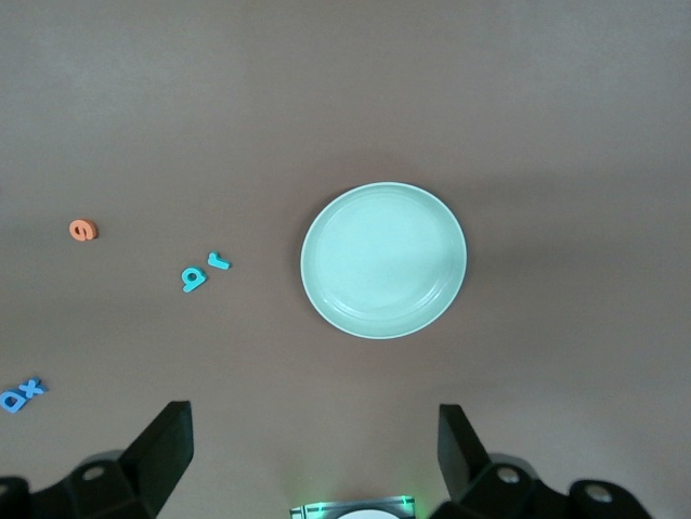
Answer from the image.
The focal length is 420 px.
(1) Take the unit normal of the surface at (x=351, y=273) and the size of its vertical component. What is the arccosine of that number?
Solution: 1°
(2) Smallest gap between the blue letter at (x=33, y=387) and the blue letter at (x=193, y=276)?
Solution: 10 in
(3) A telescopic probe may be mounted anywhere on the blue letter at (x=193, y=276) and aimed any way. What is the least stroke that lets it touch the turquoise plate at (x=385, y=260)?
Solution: 5 in
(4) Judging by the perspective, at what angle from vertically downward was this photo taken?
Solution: 19°
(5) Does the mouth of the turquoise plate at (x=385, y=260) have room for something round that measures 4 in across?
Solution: yes
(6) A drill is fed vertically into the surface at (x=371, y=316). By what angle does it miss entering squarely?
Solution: 23°
